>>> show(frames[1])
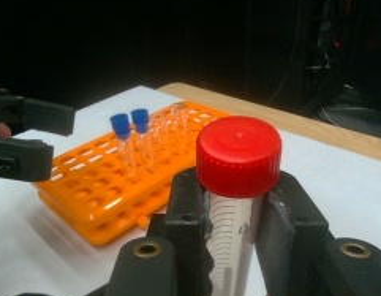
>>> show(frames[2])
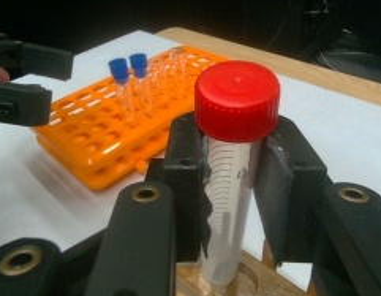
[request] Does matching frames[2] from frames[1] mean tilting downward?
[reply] Yes
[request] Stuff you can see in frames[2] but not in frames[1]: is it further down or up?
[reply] Down
